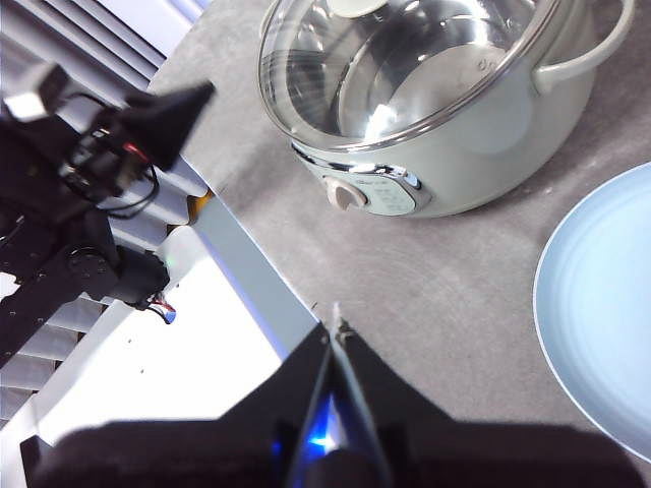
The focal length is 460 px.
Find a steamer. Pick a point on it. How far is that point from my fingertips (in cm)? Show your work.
Where the fingertips would meet: pixel (337, 352), depth ≈ 12.3 cm
Steamer: pixel (447, 122), depth ≈ 28.0 cm
Ahead = object depth − fingertip depth = 28.0 − 12.3 = 15.7 cm
Right of the fingertips ≈ 6.8 cm
Down from the fingertips ≈ -10.3 cm
Total distance = √(ahead² + right² + down²) = √(15.7² + 6.8² + (-10.3)²) = 20.0 cm
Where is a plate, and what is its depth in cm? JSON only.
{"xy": [599, 305], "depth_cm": 31.3}
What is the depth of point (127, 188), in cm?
40.0
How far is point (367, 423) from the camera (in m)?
0.080
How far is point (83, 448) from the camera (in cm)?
5.3
